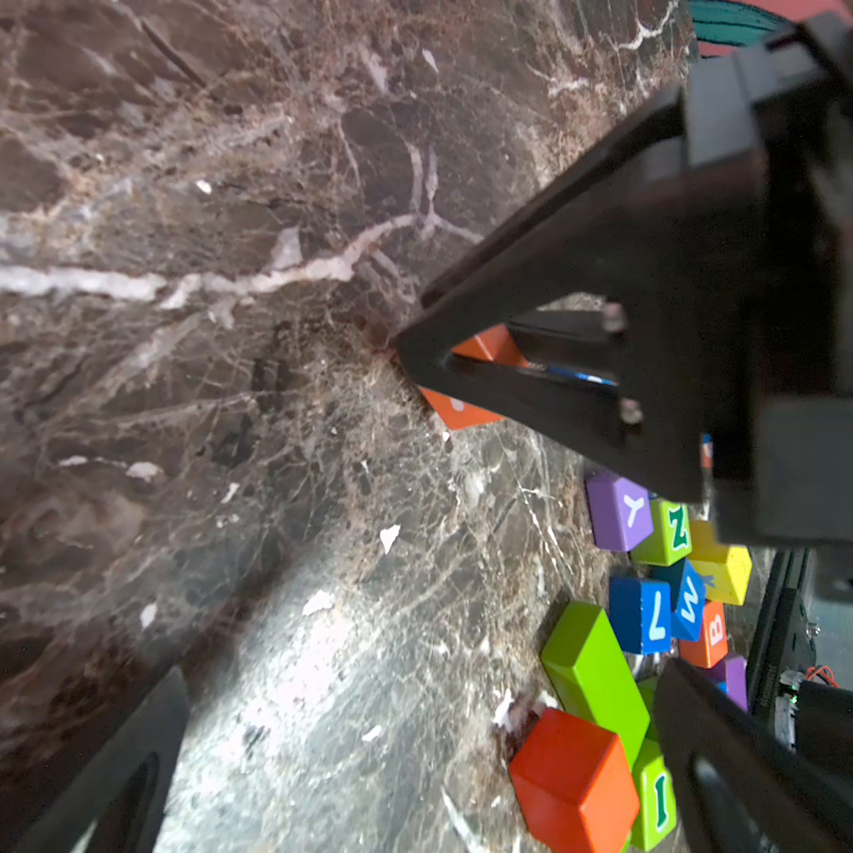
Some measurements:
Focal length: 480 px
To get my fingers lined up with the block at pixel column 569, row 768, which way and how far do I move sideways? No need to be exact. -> 50 millimetres to the right
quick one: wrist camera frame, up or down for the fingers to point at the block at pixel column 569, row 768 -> Down
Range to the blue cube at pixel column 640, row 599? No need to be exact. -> 211 millimetres
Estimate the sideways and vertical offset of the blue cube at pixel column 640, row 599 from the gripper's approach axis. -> 99 millimetres to the right and 76 millimetres down
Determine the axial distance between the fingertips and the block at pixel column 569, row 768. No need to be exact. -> 29 millimetres
